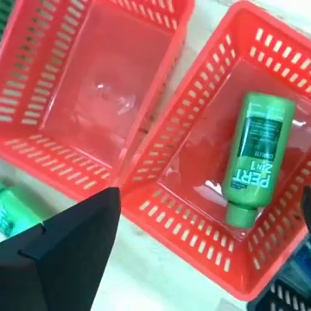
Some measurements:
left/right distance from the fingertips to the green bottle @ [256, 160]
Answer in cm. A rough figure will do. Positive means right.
3

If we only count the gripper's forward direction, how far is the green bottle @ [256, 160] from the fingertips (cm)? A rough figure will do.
9

